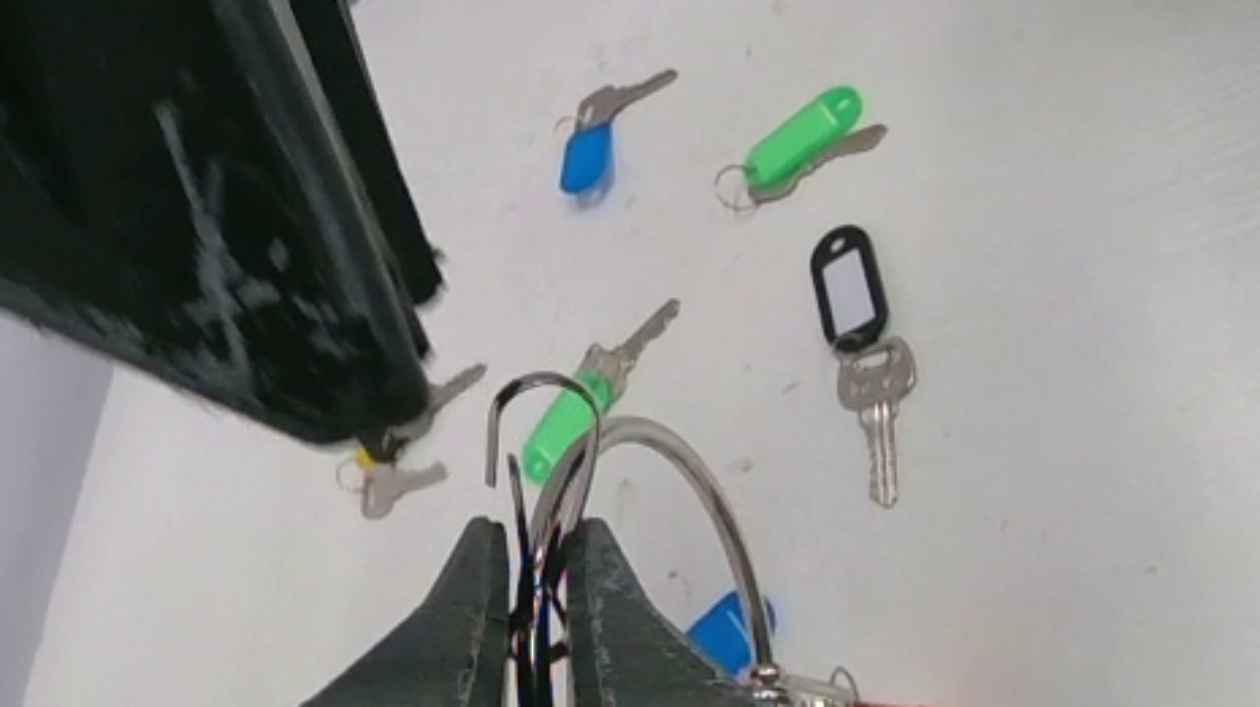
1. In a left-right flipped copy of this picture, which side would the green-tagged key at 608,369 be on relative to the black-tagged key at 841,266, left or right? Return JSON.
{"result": "right"}
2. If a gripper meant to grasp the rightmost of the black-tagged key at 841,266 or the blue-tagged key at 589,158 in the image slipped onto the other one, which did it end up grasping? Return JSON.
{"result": "the blue-tagged key"}
